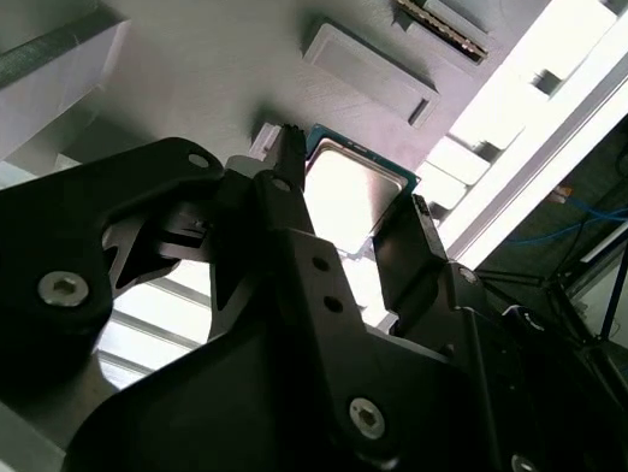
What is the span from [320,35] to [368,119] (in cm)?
4.6

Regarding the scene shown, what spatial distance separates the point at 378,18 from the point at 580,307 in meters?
1.283

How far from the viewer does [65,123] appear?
21.5cm

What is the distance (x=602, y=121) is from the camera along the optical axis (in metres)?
0.221

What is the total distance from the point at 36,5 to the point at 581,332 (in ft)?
4.008

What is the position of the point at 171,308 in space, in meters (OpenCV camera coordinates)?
(-0.087, 0.044, 0.291)

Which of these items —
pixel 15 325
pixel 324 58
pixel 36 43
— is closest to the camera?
pixel 15 325

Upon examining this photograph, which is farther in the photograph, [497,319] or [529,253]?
[529,253]

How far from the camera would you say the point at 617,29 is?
198mm

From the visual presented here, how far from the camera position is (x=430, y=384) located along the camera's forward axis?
3.27 inches

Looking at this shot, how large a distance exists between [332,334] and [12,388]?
44 mm

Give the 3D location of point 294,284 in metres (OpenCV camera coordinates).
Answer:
(-0.003, 0.008, 0.083)

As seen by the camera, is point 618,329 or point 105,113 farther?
point 618,329

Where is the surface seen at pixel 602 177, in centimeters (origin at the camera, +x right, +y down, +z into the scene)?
(73.9, -15.0, 120.7)

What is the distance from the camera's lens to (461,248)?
26.5 cm

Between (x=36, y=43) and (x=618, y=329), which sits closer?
(x=36, y=43)

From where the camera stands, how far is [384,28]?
19.0cm

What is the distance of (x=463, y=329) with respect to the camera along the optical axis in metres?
0.098

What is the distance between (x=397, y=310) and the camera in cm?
13.6

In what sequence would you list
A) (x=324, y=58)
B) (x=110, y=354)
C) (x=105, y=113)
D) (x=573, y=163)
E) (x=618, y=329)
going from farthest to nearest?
(x=618, y=329) > (x=110, y=354) > (x=573, y=163) > (x=105, y=113) > (x=324, y=58)

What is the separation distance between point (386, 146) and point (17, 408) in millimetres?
187

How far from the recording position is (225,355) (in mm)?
72

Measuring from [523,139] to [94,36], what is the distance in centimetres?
19.2
